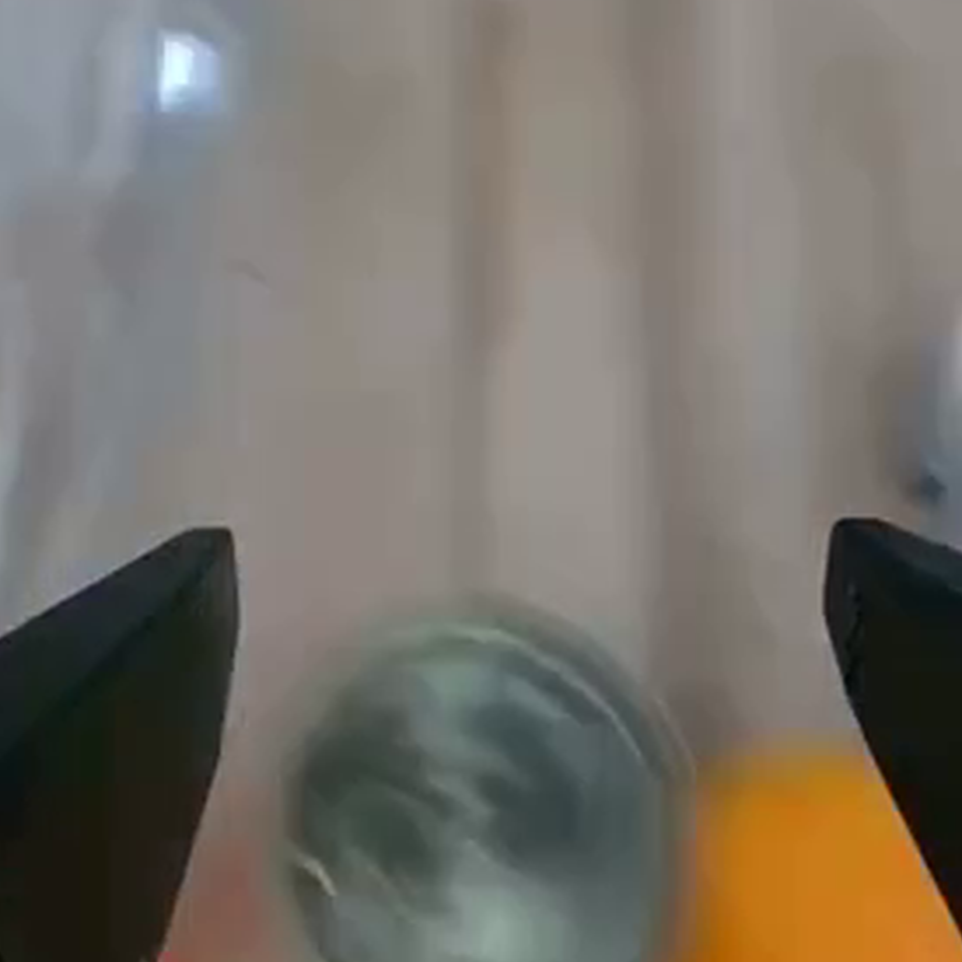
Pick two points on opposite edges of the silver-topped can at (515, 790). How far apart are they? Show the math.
Real size ≈ 7.9 cm
Endpoints: (288, 790), (676, 790)
Apparent size = 676 − 288 = 388 px
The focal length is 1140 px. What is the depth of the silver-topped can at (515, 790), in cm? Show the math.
Distance from the camera = focal length × real size ÷ apparent size = 1140 × 7.9 ÷ 388 = 23.2 cm
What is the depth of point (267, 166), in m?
0.308
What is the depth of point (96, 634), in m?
0.080
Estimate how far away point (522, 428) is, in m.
0.294
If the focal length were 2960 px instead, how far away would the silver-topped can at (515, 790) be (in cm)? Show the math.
Distance from the camera = focal length × real size ÷ apparent size = 2960 × 7.9 ÷ 388 = 60.3 cm
